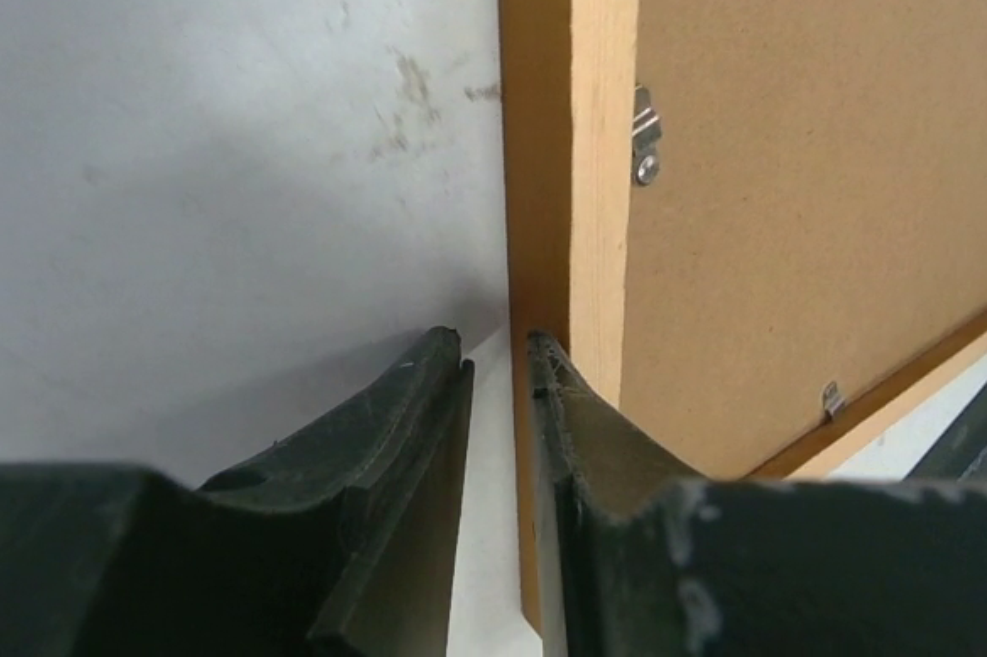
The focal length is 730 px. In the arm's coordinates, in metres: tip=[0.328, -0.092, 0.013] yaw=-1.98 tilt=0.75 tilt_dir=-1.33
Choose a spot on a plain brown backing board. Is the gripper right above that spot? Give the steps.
Plain brown backing board: pixel (930, 10)
Going straight down, the gripper lands at: (471, 328)
Gap right in the image: about 0.158 m
Gap up in the image: about 0.052 m
Image right, in the arm's axes = (cos(yaw), sin(yaw)) = (cos(-1.98), sin(-1.98)) = (-0.398, -0.917)
Image up, in the arm's axes = (-sin(yaw), cos(yaw)) = (0.917, -0.398)
Move = gap right * image right + gap up * image up = 0.158 * (-0.398, -0.917) + 0.052 * (0.917, -0.398) = (-0.015, -0.166) m
Target = tip + move = (0.328, -0.092) + (-0.015, -0.166) = (0.313, -0.258) m
Distance to move = sqrt((-0.015)^2 + (-0.166)^2) = 0.167 m
Lined up (within 0.02 m)? 0.167 >= 0.02, so no
